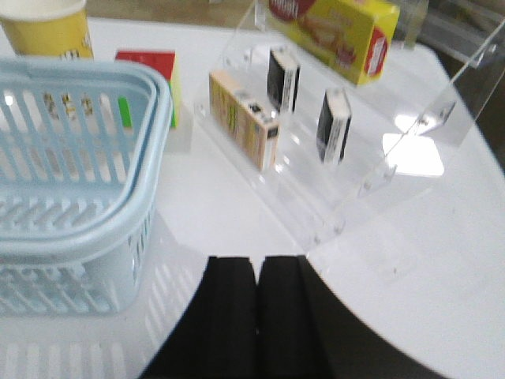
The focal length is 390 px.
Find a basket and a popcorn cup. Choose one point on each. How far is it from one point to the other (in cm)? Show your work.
Basket: at (84, 124), depth ≈ 42.4 cm
Popcorn cup: at (39, 27), depth ≈ 48.0 cm
Difference across the image ≈ 14.9 cm
Depth difference = 48.0 - 42.4 = 5.6 cm
Distance = √(difference across the image² + depth difference²) = √(14.9² + 5.6²) = 15.9 cm
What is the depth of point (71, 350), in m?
0.375
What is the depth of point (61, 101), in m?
0.406
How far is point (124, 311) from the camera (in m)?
0.404
